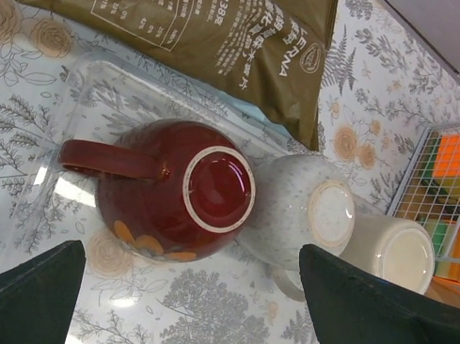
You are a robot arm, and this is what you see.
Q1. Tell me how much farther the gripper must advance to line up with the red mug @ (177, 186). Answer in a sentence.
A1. Along where the gripper points, the separation between its tips and the red mug @ (177, 186) is 6.9 centimeters.

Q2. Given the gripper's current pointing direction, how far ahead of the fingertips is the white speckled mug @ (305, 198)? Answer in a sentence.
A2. The remaining forward travel before the fingers are even with the white speckled mug @ (305, 198) is 9.5 centimeters.

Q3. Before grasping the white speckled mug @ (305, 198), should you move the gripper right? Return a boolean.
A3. True

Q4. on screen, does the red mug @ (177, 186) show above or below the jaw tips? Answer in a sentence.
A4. The red mug @ (177, 186) appears above the jaw tips in the frame.

